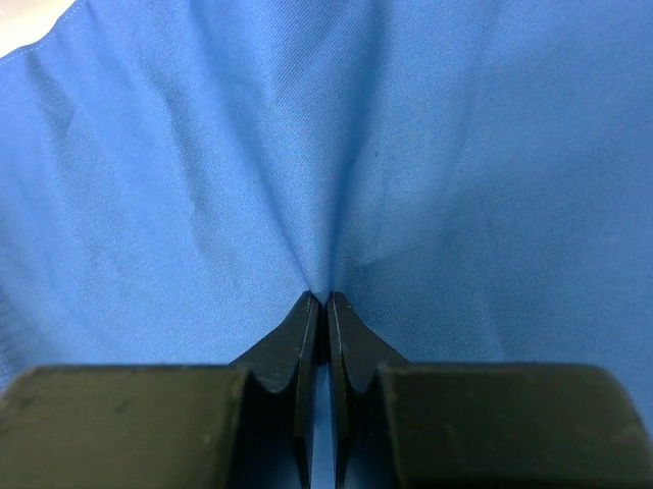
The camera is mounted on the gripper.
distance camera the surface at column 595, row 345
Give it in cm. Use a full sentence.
The camera is separated from the surface at column 595, row 345 by 14.1 centimetres.

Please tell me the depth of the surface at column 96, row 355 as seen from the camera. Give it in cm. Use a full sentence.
Relative to the camera, the surface at column 96, row 355 sits at a depth of 17.0 centimetres.

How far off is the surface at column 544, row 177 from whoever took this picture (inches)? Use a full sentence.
Along the camera's viewing axis, the surface at column 544, row 177 is 5.5 inches out.

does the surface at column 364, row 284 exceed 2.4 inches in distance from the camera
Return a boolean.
True

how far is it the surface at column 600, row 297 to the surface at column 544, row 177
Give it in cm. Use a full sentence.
A straight line from the surface at column 600, row 297 to the surface at column 544, row 177 would be 4.7 centimetres long.

